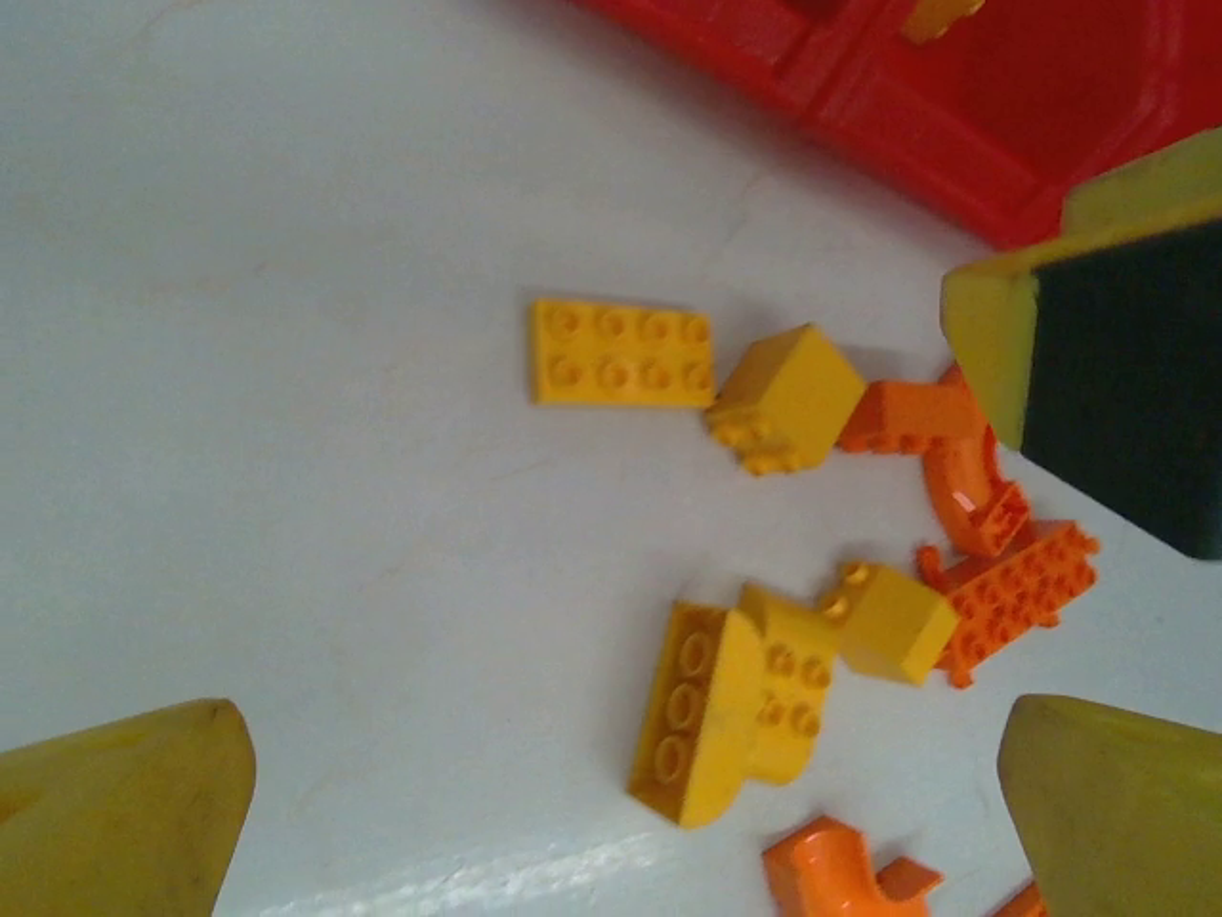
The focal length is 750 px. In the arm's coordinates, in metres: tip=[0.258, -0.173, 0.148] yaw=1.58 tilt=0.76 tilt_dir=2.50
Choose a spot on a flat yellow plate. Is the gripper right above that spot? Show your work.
Flat yellow plate: at (619, 352)
Spot straight below the gripper: (388, 641)
Offset right in the image ≈ 0.067 m
Offset up in the image ≈ 0.087 m
Image right, in the arm's axes = (cos(yaw), sin(yaw)) = (cos(1.58), sin(1.58)) = (-0.009, 1.000)
Image up, in the arm's axes = (-sin(yaw), cos(yaw)) = (-1.000, -0.009)
Move = offset right × image right + offset up × image up = 0.067 × (-0.009, 1.000) + 0.087 × (-1.000, -0.009) = (-0.088, 0.066) m
Target = tip + move = (0.258, -0.173) + (-0.088, 0.066) = (0.170, -0.107) m
Distance to move = √((-0.088)² + 0.066²) = 0.110 m
Lined up (within 0.02 m)? 0.110 ≥ 0.02, so no
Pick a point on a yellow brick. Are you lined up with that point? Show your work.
Yellow brick: at (785, 400)
Spot straight below the gripper: (388, 641)
Offset right in the image ≈ 0.116 m
Offset up in the image ≈ 0.072 m
Image right, in the arm's axes = (cos(yaw), sin(yaw)) = (cos(1.58), sin(1.58)) = (-0.009, 1.000)
Image up, in the arm's axes = (-sin(yaw), cos(yaw)) = (-1.000, -0.009)
Move = offset right × image right + offset up × image up = 0.116 × (-0.009, 1.000) + 0.072 × (-1.000, -0.009) = (-0.073, 0.115) m
Target = tip + move = (0.258, -0.173) + (-0.073, 0.115) = (0.185, -0.058) m
Distance to move = √((-0.073)² + 0.115²) = 0.136 m
Lined up (within 0.02 m)? 0.136 ≥ 0.02, so no
